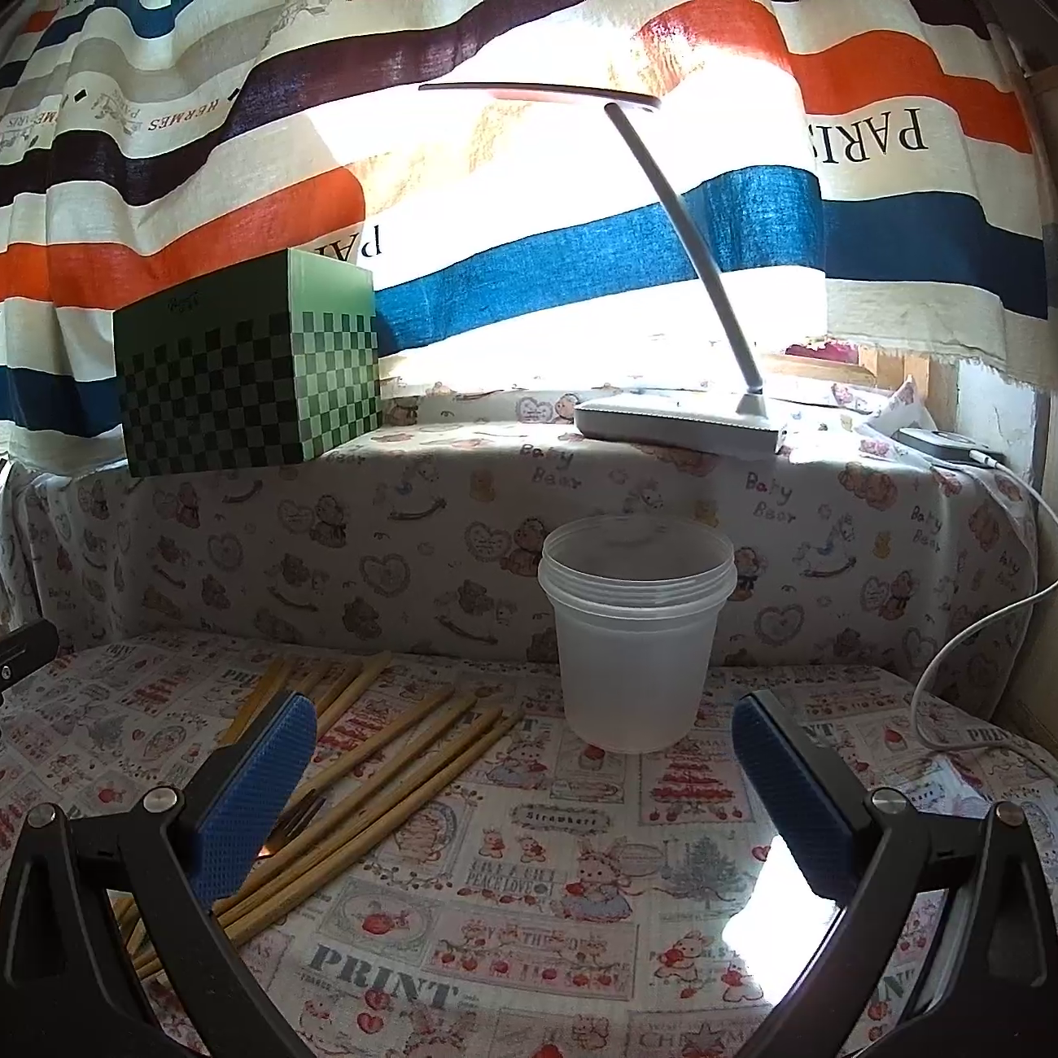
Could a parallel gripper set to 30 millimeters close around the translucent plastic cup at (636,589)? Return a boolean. False
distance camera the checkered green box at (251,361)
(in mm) ~252 millimeters
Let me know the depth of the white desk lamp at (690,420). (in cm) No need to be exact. ~26 centimeters
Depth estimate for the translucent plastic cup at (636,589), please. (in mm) ~200 millimeters
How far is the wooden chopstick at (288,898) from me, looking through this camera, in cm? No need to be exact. ~15 centimeters
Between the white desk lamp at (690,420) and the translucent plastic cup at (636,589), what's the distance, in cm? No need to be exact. ~12 centimeters
